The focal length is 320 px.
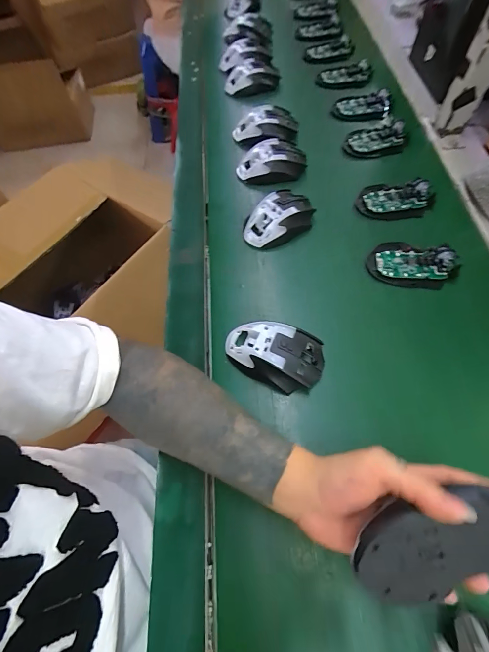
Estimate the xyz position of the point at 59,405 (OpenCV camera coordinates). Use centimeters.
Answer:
(-14.7, 6.3, 25.3)

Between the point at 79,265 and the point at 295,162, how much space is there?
64.1 centimetres

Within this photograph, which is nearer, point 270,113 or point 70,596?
point 70,596

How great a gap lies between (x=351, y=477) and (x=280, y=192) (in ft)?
1.296

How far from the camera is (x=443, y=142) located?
1.887 feet

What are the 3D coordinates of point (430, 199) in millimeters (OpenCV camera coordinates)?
(288, -196, 493)

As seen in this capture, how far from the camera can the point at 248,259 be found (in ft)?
1.543

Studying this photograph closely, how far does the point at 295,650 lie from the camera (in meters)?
0.279

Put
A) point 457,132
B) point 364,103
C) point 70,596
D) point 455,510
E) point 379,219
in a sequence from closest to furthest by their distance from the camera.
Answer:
point 455,510, point 70,596, point 379,219, point 457,132, point 364,103

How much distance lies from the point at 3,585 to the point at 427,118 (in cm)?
82.3

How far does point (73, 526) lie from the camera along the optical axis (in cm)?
24.3

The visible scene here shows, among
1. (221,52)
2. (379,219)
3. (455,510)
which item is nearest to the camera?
(455,510)

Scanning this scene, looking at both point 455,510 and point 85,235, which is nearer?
point 455,510

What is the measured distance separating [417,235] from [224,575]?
1.658 feet

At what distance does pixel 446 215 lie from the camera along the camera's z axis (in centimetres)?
50.0

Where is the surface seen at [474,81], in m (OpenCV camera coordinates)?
(0.361, -0.383, 0.499)

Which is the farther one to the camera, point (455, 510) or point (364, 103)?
point (364, 103)

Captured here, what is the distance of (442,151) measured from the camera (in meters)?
0.581

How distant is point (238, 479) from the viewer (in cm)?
27.7

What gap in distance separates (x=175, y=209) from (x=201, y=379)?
12.04 inches

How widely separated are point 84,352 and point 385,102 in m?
0.716

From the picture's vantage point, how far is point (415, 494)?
21.1 cm

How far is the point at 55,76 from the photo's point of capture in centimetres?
163.0
